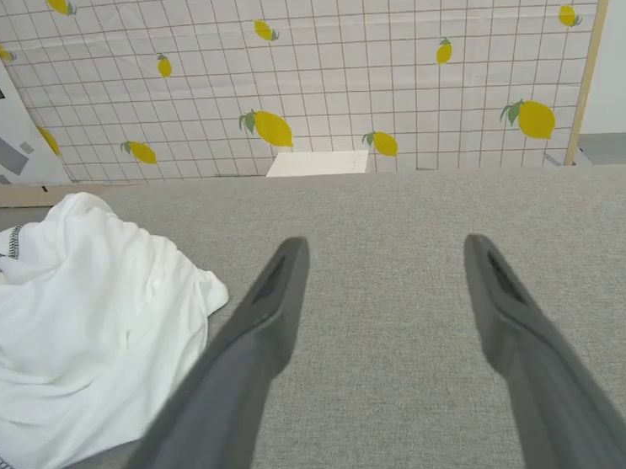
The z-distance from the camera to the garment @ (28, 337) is 0.226 meters.
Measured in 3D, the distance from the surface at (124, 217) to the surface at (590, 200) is 0.455 meters.
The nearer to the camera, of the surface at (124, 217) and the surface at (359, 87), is the surface at (124, 217).
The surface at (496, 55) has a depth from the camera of 0.766 meters.
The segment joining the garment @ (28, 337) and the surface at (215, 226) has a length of 0.191 meters.
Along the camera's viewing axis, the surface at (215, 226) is 0.399 meters out.
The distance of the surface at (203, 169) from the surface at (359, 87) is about 0.445 meters.
